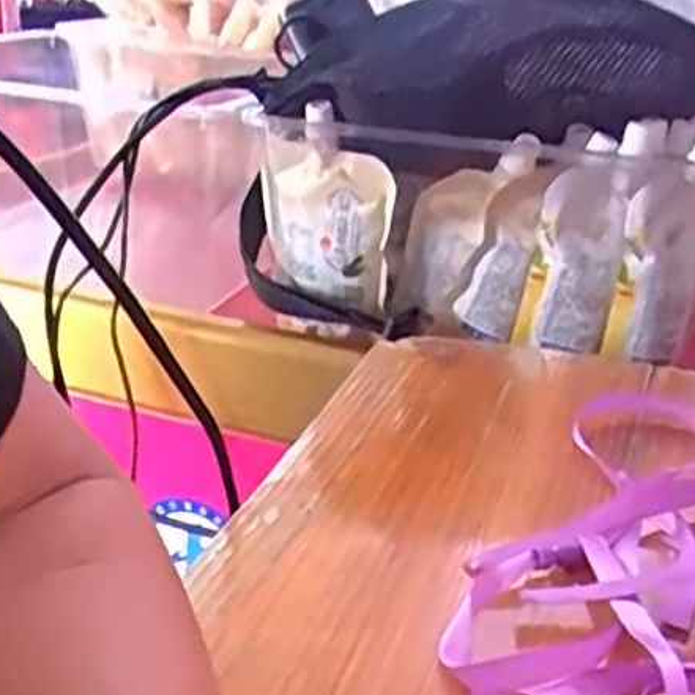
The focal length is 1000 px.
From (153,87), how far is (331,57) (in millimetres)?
394

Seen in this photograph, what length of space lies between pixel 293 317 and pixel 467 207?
0.136 m

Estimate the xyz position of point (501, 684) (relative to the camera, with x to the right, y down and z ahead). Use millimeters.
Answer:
(43, 94, 274)

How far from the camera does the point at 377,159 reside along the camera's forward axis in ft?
1.945

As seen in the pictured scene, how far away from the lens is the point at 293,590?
0.334m

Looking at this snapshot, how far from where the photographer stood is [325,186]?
608 millimetres

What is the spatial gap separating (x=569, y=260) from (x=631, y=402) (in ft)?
0.498

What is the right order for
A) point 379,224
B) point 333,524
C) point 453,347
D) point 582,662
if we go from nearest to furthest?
point 582,662
point 333,524
point 453,347
point 379,224

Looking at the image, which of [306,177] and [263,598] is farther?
[306,177]

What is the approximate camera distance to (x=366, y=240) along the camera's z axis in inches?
24.11

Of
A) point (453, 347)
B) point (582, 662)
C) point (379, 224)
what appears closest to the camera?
point (582, 662)

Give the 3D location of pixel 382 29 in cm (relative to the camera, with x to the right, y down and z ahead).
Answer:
(2.1, -18.7, 59.8)

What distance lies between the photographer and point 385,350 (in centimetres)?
54.4

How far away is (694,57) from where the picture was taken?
23.11 inches

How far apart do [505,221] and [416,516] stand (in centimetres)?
25.6

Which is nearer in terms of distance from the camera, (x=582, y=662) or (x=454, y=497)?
(x=582, y=662)

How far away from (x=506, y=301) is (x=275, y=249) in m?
0.151

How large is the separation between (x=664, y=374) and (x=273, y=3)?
59.7cm

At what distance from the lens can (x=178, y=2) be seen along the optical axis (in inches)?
38.39

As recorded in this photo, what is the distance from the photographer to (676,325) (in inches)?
24.06

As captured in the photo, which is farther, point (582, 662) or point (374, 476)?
point (374, 476)

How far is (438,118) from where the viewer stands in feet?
1.913

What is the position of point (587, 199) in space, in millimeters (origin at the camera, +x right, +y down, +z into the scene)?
(138, -85, 579)
